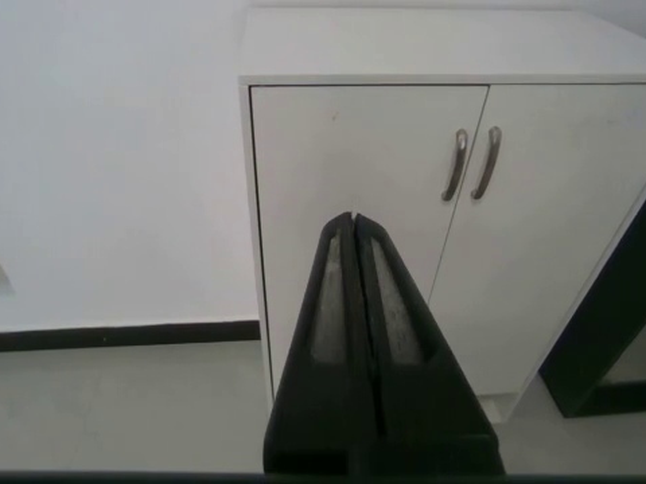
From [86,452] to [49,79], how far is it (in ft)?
2.424

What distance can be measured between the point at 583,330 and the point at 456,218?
54.4 cm

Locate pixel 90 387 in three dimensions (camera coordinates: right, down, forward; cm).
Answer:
(-54.1, 34.1, 101.0)

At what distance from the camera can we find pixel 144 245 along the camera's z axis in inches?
35.27

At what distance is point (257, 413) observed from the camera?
985mm

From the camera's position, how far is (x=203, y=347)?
1.096 m

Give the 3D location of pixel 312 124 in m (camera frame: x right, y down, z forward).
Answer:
(-0.011, -0.120, 0.450)

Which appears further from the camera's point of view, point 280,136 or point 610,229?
point 610,229

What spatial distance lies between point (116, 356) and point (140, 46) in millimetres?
746

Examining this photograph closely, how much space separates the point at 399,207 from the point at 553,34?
30.3 cm

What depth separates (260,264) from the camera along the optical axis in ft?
1.827

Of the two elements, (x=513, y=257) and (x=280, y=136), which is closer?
(x=280, y=136)

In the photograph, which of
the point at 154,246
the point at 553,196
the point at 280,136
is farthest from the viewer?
the point at 154,246

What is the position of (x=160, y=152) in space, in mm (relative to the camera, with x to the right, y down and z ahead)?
(-283, -156, 765)

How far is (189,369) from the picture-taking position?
105.2 cm

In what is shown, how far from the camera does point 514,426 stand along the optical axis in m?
1.001

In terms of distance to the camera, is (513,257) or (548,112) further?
(513,257)

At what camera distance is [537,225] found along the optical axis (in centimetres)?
59.3

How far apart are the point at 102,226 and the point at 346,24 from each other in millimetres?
600

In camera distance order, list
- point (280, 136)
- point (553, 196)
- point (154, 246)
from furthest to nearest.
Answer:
point (154, 246)
point (553, 196)
point (280, 136)

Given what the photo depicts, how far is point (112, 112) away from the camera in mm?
712

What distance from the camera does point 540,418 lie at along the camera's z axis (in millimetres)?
1017

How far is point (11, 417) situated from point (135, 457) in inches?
12.21
